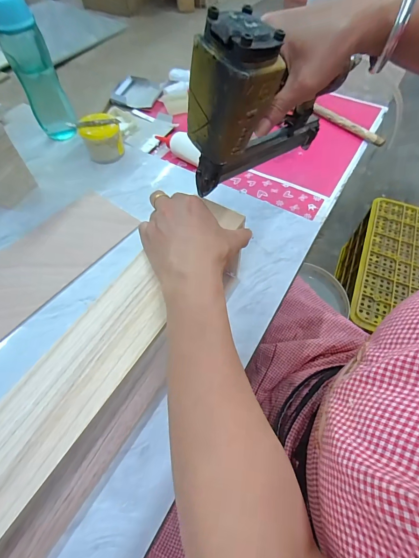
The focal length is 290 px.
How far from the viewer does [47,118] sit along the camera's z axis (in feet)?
2.081

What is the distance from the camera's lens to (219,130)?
0.253m

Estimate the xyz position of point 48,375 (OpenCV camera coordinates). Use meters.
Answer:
(-0.139, 0.084, 0.249)

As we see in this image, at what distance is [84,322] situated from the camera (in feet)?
0.906

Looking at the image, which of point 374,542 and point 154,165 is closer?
point 374,542

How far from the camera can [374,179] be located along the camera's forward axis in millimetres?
1685

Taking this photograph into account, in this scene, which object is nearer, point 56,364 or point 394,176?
point 56,364

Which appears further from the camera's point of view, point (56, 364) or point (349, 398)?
point (56, 364)

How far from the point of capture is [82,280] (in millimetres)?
459

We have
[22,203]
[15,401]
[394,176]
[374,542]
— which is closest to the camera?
[374,542]

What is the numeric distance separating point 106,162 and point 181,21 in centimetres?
87.9

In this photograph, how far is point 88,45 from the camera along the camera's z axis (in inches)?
38.65

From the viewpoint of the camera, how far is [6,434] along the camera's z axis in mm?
225

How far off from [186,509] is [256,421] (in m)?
0.067

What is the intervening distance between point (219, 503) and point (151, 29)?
143.2 cm

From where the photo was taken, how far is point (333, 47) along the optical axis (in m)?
0.246

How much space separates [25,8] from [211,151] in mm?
529

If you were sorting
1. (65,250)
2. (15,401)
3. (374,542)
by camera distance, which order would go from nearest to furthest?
(374,542) < (15,401) < (65,250)

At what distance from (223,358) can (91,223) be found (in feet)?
1.343

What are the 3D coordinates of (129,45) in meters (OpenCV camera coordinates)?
(-0.289, -0.844, 1.055)

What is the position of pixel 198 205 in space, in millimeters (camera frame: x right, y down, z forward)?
(-12, -76, 298)

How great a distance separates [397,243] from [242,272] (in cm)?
82.2

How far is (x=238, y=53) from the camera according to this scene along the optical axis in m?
0.205
